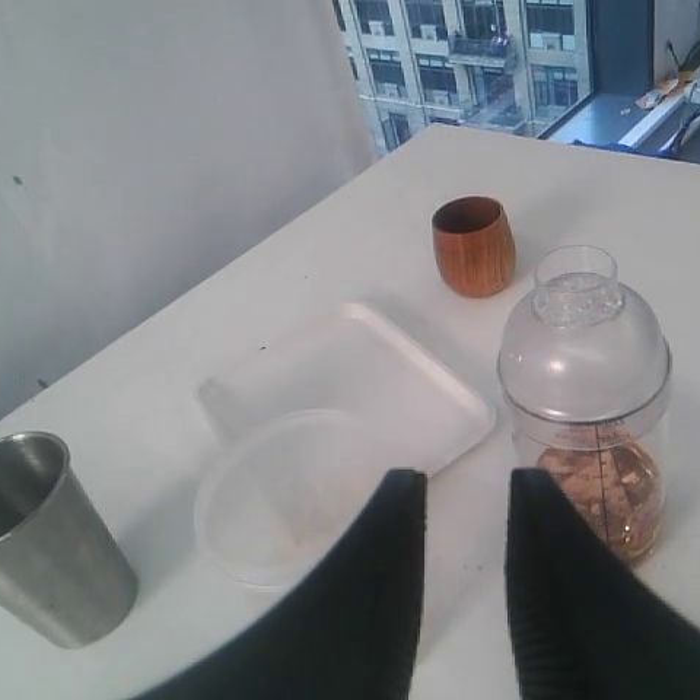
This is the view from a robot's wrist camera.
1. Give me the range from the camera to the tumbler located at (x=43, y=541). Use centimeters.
It's 40.7 centimeters away.
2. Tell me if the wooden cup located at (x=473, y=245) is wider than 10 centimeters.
No.
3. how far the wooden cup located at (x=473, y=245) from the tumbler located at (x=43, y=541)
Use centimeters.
Looks like 39.8 centimeters.
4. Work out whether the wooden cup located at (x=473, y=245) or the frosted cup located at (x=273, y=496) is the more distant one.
The wooden cup is further.
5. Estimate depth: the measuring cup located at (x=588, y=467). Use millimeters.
Estimated at 358 millimeters.
